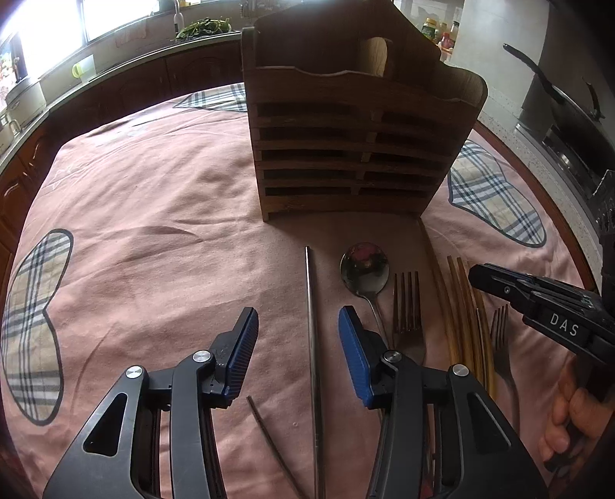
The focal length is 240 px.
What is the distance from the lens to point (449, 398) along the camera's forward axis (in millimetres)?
56

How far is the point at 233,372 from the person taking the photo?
0.247ft

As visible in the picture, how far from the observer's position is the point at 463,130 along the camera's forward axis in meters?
0.114

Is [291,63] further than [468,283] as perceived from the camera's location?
No

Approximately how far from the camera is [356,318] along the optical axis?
10.5 cm

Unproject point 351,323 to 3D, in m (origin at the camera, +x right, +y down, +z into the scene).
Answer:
(0.025, 0.032, 0.101)

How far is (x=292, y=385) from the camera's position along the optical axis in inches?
4.71

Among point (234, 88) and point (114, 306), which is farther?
point (234, 88)

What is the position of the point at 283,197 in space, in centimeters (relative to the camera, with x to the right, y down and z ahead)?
(-0.9, -3.8, 16.5)

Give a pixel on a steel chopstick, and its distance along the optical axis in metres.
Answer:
(312,308), 0.145 metres

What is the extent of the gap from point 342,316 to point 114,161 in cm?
32.2

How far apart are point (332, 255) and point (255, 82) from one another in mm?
121

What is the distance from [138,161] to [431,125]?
294mm

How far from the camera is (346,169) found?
0.146 meters

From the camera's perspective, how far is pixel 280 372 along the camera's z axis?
124 mm

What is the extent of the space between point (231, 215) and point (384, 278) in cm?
12.4

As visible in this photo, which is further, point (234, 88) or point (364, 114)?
point (234, 88)

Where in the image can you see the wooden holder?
(358, 146)

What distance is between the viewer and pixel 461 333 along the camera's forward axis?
136mm
